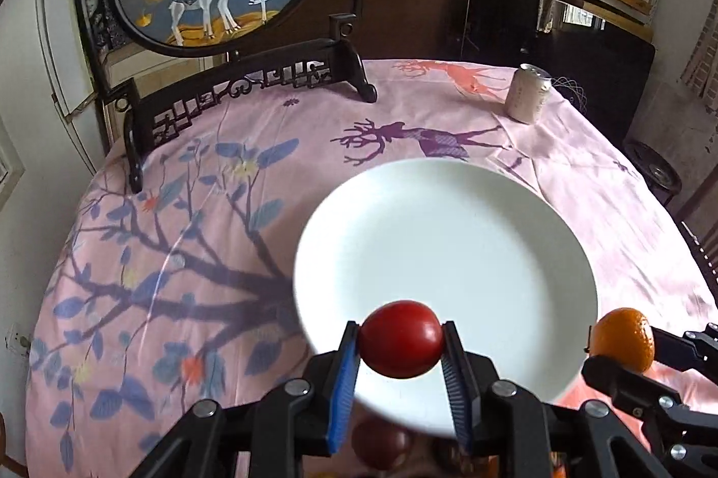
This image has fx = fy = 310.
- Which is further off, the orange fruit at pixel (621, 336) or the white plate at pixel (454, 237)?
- The white plate
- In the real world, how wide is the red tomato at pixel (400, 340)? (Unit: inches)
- Approximately 1.2 inches
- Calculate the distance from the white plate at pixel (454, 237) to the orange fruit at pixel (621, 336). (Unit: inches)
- Approximately 7.4 inches
